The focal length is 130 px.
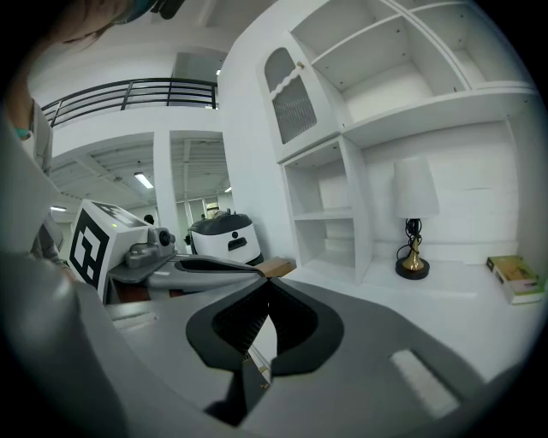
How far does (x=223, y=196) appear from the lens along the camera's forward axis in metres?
5.31

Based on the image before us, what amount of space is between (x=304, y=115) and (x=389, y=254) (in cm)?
65.7

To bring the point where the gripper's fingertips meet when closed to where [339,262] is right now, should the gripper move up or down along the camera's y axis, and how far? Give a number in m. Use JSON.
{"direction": "down", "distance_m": 0.159}

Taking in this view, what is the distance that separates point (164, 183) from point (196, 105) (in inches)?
60.83

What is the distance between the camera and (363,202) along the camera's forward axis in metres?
0.39

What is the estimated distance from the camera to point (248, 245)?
105.6cm

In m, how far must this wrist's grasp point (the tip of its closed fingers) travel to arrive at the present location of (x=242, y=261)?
0.96

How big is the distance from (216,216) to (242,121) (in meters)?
1.03

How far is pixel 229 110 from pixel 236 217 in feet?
4.92

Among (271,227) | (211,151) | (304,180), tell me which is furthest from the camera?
(211,151)

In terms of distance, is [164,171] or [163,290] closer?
[163,290]

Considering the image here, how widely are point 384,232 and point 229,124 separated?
1949 millimetres

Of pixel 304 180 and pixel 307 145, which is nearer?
pixel 307 145

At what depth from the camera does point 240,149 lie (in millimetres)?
1347

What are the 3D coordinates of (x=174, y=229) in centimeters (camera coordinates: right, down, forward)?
(-115.2, 16.5, 131.8)

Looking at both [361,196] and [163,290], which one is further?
[361,196]

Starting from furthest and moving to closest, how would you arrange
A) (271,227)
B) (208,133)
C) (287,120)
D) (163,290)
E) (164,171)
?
(208,133)
(164,171)
(271,227)
(287,120)
(163,290)

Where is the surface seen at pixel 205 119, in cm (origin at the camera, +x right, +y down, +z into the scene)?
(-98.4, -144.6, 155.0)

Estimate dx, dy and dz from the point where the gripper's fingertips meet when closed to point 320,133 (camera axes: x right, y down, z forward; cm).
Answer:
(16.2, -31.3, 25.1)

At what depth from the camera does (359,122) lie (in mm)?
271

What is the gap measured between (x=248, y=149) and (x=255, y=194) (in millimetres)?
464

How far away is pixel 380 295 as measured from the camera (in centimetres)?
28.8

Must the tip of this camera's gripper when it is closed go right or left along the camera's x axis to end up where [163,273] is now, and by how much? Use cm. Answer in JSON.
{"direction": "left", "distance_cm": 8.6}

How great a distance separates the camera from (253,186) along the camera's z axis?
1.26 metres

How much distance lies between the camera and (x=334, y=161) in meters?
0.57

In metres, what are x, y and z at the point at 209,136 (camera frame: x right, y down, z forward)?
(-0.971, -1.238, 1.720)

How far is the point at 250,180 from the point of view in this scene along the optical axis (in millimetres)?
1287
